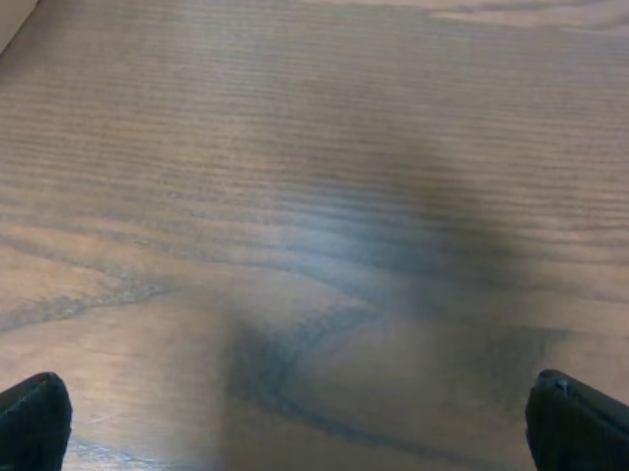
<question>how far behind point 213,347, depth-wise, is point 552,250?
(A) 7.3 cm
(B) 3.1 cm
(C) 4.8 cm</question>
<answer>(B)</answer>
<question>What's the distance from my viewpoint to point 18,455?
(A) 13.5 cm
(B) 4.4 cm
(C) 7.7 cm</question>
<answer>(C)</answer>
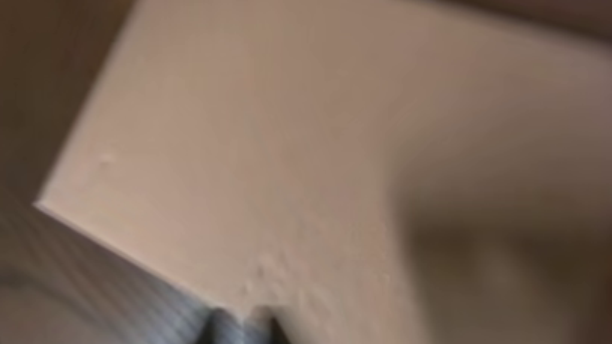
<question>how far behind point 432,105, depth-wise, is point 29,140?
(A) 53.4 cm
(B) 14.4 cm
(C) 27.7 cm
(D) 102.8 cm</question>
<answer>(B)</answer>
<question>What's the distance from my viewpoint to point 96,135?
(A) 9.9 cm
(B) 19.5 cm
(C) 38.4 cm</question>
<answer>(B)</answer>
